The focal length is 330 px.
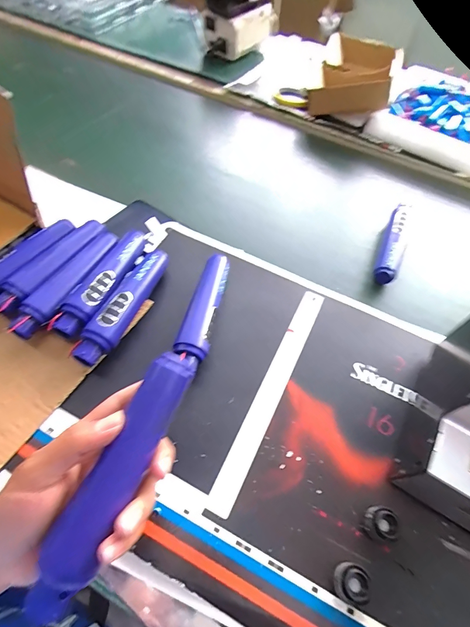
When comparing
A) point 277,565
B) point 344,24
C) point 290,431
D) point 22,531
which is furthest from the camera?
point 344,24

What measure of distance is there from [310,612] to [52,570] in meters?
0.22

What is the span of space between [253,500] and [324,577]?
86mm

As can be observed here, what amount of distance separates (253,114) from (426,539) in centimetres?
78.6

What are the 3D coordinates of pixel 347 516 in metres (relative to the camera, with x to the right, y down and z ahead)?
(0.110, 0.199, 0.328)

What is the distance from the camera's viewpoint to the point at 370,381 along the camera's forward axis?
1.325 ft

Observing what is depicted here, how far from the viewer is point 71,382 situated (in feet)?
1.22

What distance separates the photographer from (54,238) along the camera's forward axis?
0.45m

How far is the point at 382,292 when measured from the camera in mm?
505

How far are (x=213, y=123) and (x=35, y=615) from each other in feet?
2.93

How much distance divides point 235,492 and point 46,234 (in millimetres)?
398

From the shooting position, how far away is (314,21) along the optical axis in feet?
5.54

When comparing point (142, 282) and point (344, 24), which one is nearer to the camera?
point (142, 282)

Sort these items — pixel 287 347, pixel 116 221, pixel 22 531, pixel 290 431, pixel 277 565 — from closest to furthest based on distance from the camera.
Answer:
pixel 22 531 < pixel 277 565 < pixel 290 431 < pixel 287 347 < pixel 116 221

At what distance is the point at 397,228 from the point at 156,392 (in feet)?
1.48

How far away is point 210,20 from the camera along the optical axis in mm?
797

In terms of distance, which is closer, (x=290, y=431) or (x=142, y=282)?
(x=290, y=431)

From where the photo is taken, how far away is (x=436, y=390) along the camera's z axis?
39.8 centimetres

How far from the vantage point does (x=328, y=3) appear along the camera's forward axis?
1652mm

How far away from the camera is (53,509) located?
0.719 feet

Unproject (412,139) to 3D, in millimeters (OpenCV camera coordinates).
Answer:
(351, -344, 656)

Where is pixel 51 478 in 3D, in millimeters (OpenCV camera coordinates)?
(-119, 107, 218)
